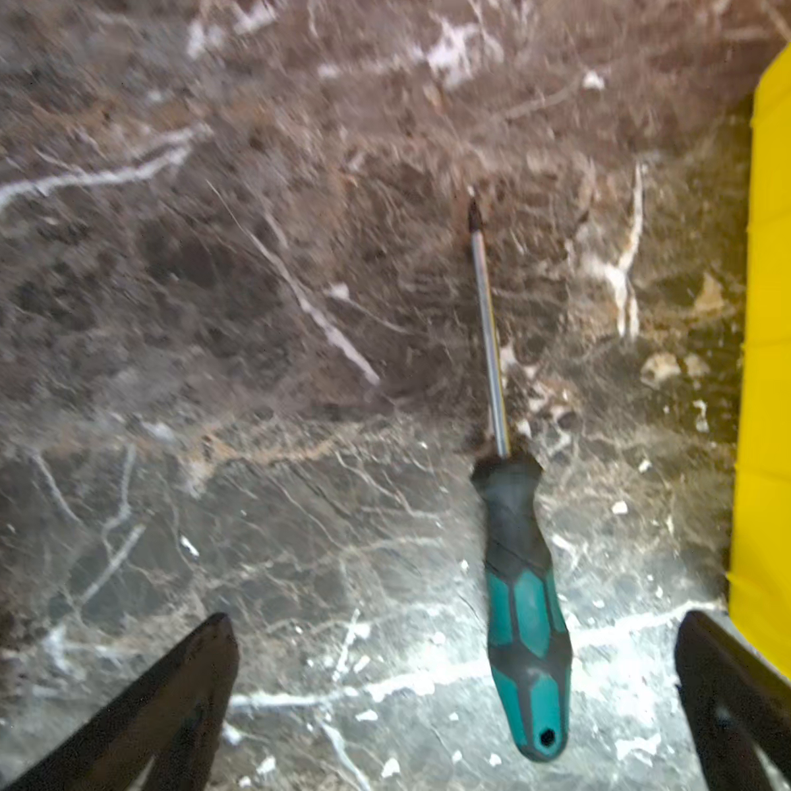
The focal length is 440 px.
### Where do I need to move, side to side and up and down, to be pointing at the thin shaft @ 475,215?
right 11 millimetres; up 63 millimetres

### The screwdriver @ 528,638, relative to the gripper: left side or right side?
right

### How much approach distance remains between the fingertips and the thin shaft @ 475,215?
145 millimetres

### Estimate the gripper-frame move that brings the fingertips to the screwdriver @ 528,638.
right 27 millimetres; down 57 millimetres; forward 41 millimetres

